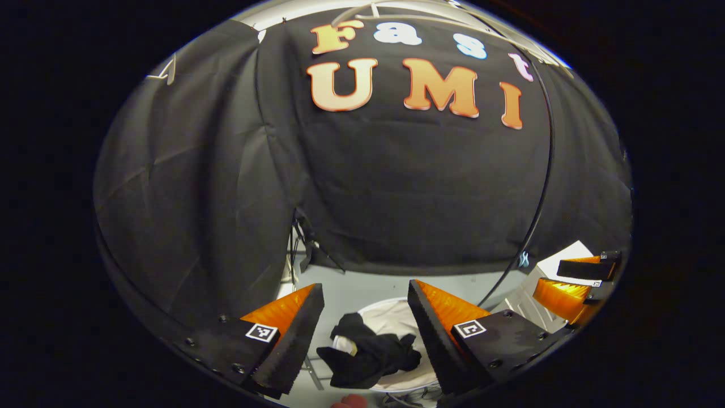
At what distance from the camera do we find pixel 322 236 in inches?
37.90

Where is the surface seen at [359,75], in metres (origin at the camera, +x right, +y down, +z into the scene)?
(-0.011, -0.653, 0.585)

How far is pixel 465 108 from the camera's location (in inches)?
23.36

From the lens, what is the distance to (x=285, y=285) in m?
0.849

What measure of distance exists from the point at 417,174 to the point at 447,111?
36.1 cm

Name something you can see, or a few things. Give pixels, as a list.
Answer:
- crumpled black garment (370, 354)
- round white laundry hamper (396, 314)

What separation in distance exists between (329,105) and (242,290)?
1.031 meters

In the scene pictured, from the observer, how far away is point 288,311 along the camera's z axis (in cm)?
10.2

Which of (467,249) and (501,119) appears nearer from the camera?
(501,119)

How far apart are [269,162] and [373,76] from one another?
0.655 m

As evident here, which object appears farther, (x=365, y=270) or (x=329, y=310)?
(x=365, y=270)

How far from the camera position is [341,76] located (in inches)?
23.66

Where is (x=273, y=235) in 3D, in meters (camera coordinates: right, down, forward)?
(-0.446, 0.158, 0.826)

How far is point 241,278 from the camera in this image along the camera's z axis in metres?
0.628

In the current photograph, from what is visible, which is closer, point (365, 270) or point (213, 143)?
point (213, 143)

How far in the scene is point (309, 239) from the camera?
2.926 feet

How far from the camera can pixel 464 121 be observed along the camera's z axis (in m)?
0.621

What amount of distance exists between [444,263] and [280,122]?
1.273 meters
